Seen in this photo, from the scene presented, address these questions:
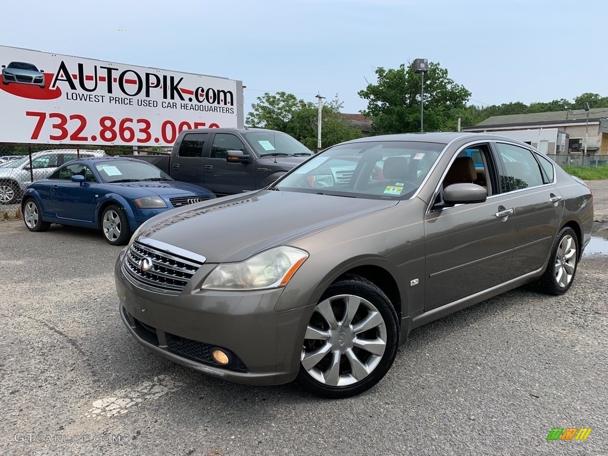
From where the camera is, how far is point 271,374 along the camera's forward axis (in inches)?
104

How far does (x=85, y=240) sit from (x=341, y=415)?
272 inches

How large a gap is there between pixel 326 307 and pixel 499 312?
95.3 inches

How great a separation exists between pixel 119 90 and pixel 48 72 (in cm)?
190

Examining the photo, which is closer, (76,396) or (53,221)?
(76,396)

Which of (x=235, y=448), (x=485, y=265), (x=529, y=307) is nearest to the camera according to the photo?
(x=235, y=448)

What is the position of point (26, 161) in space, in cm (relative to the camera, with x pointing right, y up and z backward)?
(-811, 195, -1441)

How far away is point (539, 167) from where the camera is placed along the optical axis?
4836mm

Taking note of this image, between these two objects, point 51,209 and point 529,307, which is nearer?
point 529,307

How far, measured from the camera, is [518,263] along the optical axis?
13.8 feet

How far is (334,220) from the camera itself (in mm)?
3041

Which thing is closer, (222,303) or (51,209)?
(222,303)

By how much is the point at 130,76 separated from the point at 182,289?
13.4 metres

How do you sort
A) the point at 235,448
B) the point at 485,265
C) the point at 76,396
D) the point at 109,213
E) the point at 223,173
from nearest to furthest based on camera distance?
1. the point at 235,448
2. the point at 76,396
3. the point at 485,265
4. the point at 109,213
5. the point at 223,173

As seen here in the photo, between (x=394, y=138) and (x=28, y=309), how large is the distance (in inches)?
144

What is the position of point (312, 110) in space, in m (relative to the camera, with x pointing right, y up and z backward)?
(0.74, 10.92, -45.69)

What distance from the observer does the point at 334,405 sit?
2.84 m

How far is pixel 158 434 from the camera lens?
8.35ft

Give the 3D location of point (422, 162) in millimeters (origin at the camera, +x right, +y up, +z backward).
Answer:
(906, 498, -3773)

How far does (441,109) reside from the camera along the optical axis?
1706 inches

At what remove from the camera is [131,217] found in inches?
294

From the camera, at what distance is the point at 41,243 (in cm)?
807

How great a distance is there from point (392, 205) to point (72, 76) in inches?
500
